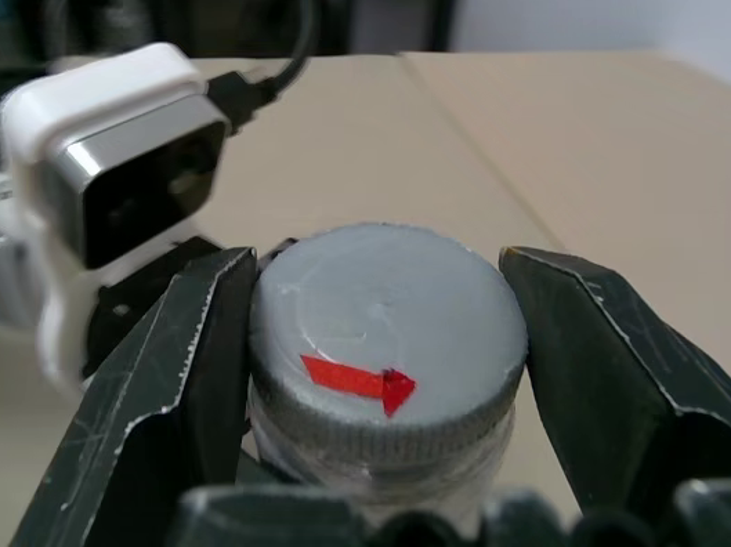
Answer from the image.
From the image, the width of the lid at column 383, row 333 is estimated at 1.7 inches.
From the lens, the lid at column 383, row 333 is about 3.3 inches away.
